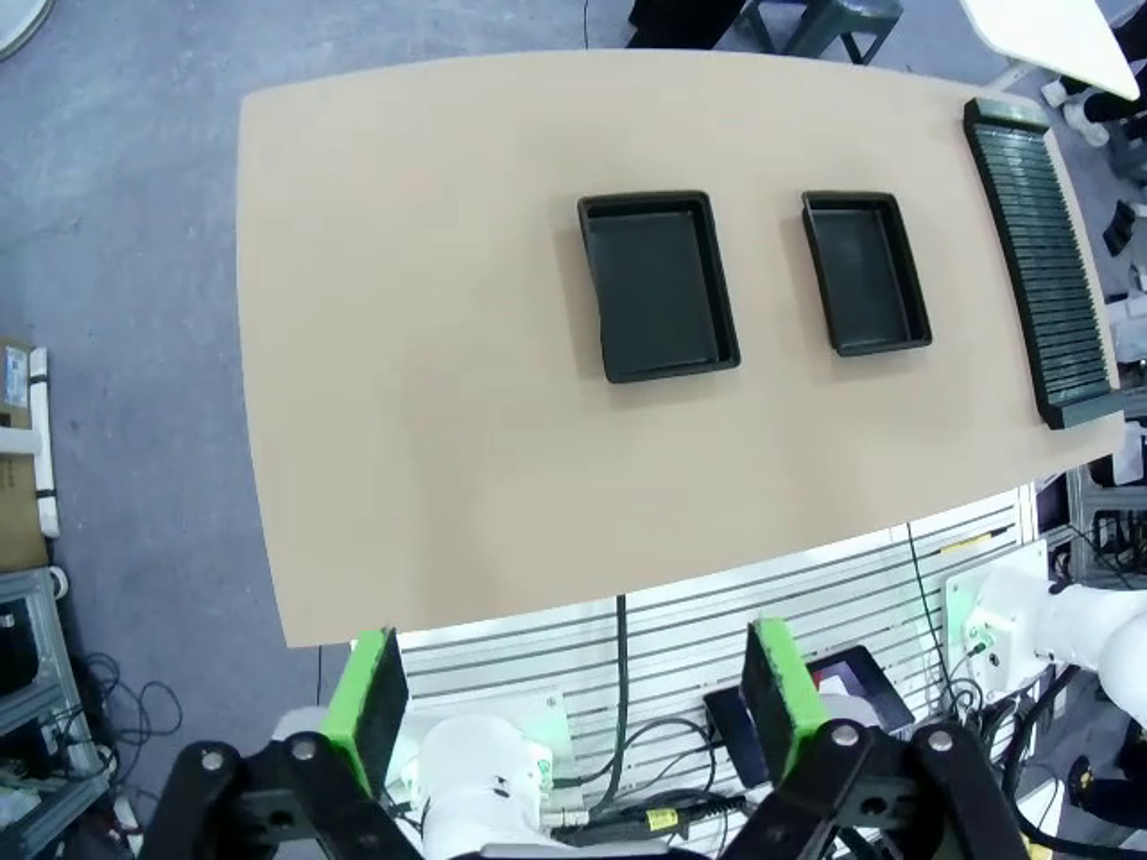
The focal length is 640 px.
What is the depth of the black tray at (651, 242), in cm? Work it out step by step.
Real size ≈ 12.8 cm
Edge pixels: (597, 292), (721, 272)
Size in the image = √((721 − 597)² + (292 − 272)²) = 126 px
Distance = focal length × real size / size in the image = 640 × 12.8 / 126 = 65.0 cm
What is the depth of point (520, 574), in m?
0.607
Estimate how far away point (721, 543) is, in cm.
64.1
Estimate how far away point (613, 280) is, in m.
0.636
